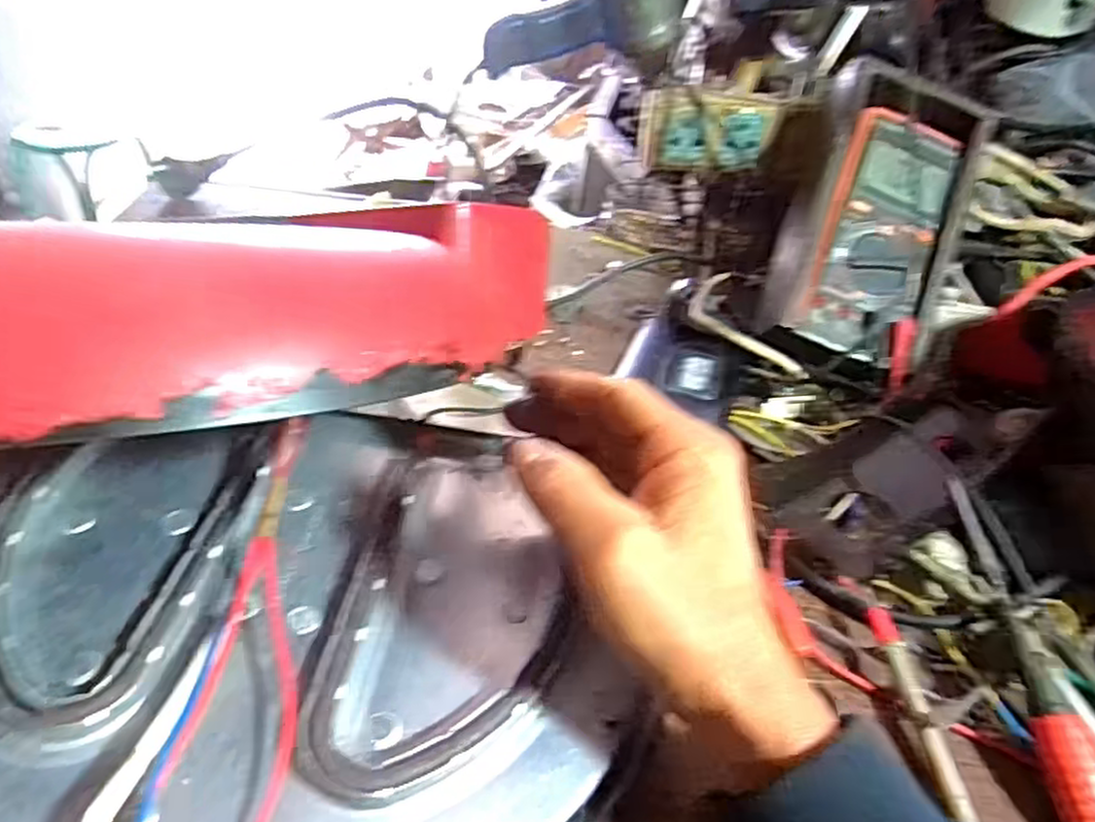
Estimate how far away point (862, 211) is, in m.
0.49
